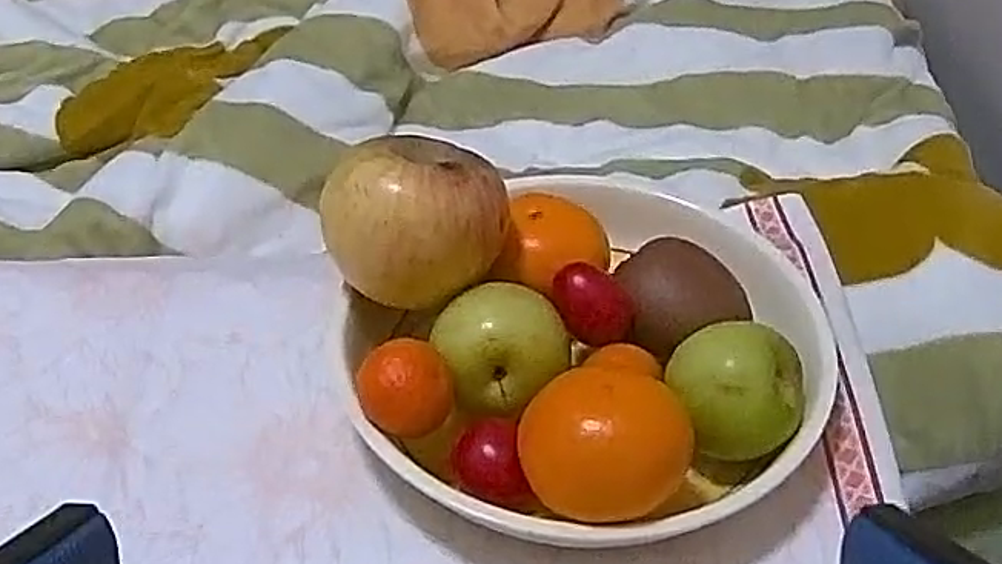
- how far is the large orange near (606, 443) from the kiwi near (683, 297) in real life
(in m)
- About 0.105 m.
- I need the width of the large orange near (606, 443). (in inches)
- Somewhere near 2.4 in.
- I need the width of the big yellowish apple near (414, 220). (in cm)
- 7.3 cm or so.
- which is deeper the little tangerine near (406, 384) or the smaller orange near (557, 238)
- It's the smaller orange.
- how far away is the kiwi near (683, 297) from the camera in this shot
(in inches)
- The camera is 18.2 in from the kiwi near (683, 297).
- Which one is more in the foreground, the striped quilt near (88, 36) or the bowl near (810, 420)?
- It's the bowl.
